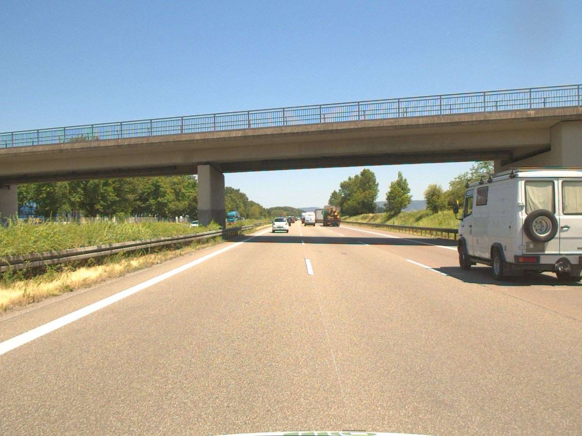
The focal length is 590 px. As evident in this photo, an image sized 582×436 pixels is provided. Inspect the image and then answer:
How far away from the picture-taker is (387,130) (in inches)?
1351

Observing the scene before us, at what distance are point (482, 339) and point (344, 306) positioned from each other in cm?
312

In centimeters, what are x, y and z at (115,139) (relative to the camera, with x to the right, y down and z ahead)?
(-1216, -519, 4087)

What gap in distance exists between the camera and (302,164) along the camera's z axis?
45.5m

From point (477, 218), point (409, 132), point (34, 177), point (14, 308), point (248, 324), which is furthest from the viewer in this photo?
point (34, 177)

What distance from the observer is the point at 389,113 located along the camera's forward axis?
3445cm

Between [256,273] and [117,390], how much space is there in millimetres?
11224

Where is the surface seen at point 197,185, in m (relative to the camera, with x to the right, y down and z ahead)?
(-6.48, -2.18, 40.83)

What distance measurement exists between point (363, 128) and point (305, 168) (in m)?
11.8

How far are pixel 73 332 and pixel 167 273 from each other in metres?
8.64

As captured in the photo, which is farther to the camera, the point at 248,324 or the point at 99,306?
the point at 99,306

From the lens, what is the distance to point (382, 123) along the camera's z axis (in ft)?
113

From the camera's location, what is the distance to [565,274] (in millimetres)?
13612

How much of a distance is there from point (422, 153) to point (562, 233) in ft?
99.8

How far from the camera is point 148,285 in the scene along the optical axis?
13711mm

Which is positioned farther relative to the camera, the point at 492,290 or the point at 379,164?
the point at 379,164

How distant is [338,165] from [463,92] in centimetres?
1342

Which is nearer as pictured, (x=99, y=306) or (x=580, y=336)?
(x=580, y=336)

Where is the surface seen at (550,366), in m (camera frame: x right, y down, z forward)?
(2.70, 1.47, 6.08)

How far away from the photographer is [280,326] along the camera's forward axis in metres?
8.28

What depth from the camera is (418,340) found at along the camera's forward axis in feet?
24.3

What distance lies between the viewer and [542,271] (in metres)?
12.7

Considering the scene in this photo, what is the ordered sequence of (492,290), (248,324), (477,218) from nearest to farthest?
1. (248,324)
2. (492,290)
3. (477,218)
